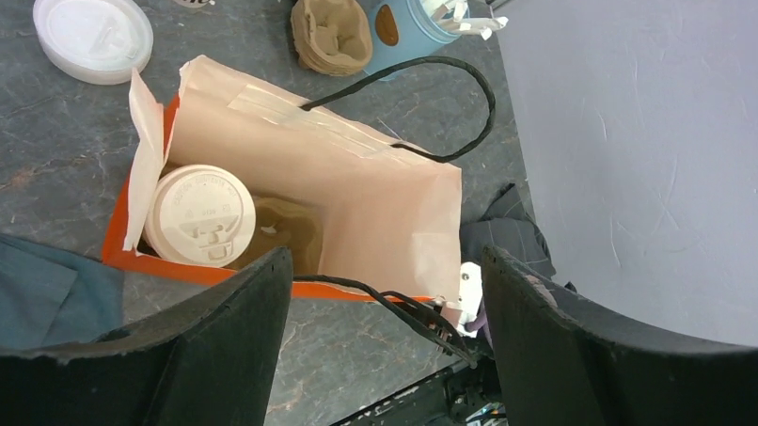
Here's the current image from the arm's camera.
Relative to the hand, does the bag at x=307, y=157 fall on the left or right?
left
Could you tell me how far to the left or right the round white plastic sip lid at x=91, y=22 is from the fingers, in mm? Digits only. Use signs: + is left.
281
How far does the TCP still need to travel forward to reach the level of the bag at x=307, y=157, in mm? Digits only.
174
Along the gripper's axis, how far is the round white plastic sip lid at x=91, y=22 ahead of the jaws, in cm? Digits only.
29.7
